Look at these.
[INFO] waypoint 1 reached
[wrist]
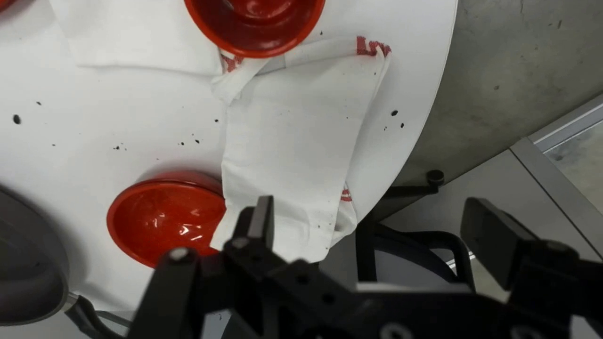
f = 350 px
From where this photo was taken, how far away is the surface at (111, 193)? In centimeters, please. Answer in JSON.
{"estimate_cm": 45.3}
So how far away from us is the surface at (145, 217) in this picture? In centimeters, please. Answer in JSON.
{"estimate_cm": 45.6}
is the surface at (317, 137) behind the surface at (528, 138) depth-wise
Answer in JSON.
{"estimate": false}
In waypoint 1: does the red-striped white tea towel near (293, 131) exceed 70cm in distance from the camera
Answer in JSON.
{"estimate": false}
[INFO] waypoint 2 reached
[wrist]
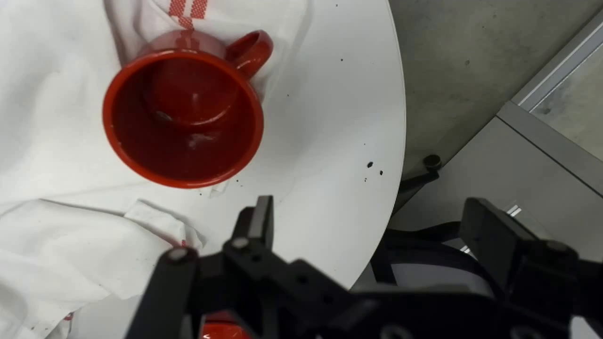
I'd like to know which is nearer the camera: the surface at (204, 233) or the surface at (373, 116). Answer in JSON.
{"estimate": "surface at (373, 116)"}
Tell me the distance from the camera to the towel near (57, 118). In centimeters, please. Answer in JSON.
{"estimate_cm": 27.6}
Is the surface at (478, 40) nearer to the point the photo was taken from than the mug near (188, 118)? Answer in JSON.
{"estimate": false}
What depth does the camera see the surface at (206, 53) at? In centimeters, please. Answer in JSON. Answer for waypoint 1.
{"estimate_cm": 31.2}
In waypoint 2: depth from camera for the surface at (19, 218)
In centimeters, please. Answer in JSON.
{"estimate_cm": 32.9}
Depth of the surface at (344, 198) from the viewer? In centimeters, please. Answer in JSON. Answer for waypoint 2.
{"estimate_cm": 38.3}
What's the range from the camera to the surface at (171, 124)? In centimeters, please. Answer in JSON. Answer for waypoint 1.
{"estimate_cm": 37.9}
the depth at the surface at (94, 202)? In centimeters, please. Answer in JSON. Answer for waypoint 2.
{"estimate_cm": 33.4}
